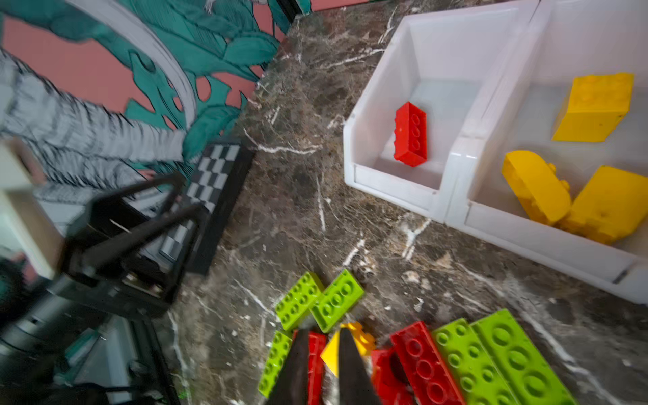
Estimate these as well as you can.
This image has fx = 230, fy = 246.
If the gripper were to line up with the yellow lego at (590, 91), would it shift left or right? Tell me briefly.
I'd say right.
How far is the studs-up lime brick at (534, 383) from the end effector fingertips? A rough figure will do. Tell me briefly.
18 cm from the fingertips.
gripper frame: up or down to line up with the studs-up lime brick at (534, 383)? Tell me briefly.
Go down.
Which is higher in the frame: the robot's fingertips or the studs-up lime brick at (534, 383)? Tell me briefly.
The robot's fingertips are higher in the frame.
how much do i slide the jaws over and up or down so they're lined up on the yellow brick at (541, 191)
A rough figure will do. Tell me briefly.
Slide 17 cm to the right and 2 cm up.
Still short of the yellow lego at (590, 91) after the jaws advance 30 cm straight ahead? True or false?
False.
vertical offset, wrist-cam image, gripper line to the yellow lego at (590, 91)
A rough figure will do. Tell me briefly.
9 cm up in the wrist view.
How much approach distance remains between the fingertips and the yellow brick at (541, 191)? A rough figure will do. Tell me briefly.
About 10 cm.
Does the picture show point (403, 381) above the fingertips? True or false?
False.
